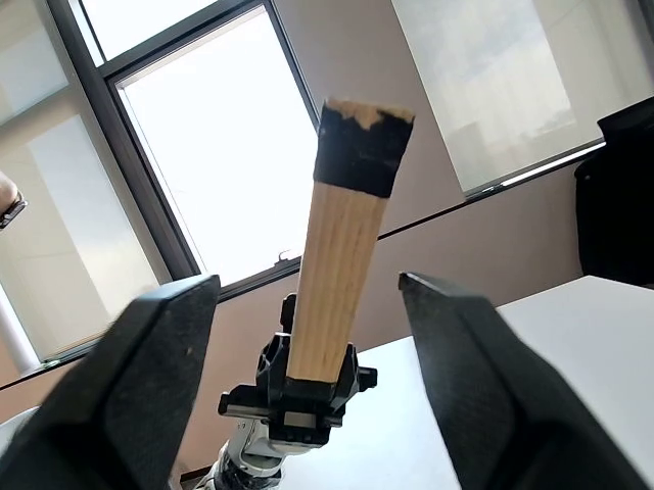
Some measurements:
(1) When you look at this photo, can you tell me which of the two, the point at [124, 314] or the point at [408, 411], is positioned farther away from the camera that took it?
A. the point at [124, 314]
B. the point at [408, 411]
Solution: B. the point at [408, 411]
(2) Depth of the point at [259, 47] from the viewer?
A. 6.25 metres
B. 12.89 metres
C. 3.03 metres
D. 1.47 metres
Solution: D. 1.47 metres
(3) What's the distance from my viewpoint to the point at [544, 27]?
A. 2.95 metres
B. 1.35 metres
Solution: B. 1.35 metres
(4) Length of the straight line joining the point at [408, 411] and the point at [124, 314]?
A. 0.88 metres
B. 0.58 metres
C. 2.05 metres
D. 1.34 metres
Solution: B. 0.58 metres
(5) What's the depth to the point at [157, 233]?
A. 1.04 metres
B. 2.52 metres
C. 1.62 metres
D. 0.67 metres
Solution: C. 1.62 metres
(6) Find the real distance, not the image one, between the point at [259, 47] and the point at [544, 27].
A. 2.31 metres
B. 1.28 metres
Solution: B. 1.28 metres
